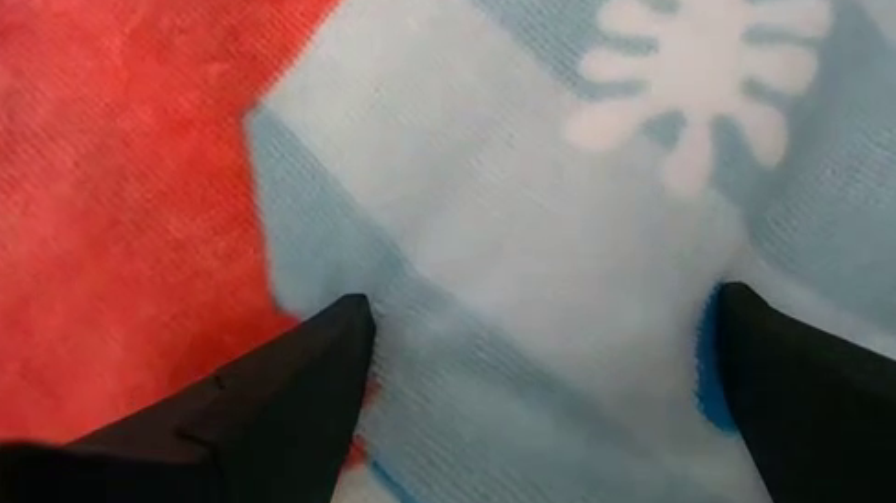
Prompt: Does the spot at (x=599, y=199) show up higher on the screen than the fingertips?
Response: yes

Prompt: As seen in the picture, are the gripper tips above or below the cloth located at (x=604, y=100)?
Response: below

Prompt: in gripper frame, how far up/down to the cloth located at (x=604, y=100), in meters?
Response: 0.040 up

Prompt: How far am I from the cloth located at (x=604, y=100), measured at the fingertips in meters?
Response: 0.044

